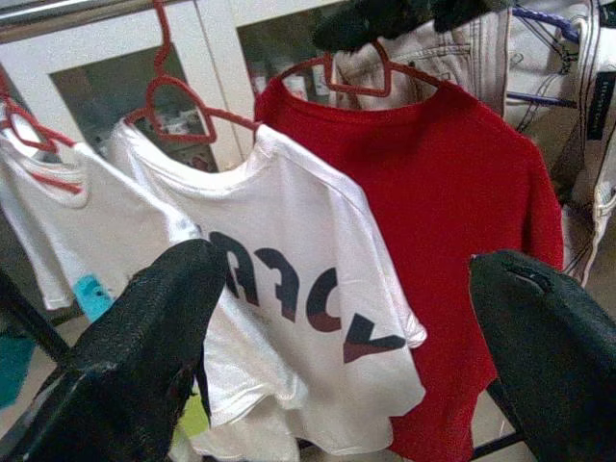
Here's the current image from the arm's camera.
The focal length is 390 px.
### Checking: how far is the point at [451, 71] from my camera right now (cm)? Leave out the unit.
42.5

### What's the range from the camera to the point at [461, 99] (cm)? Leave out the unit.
33.6

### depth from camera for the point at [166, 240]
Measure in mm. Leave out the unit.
309

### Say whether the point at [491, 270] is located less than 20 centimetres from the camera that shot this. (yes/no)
Yes

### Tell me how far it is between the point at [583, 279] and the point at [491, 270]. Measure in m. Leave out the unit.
0.393

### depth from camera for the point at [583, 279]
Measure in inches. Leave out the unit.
15.9

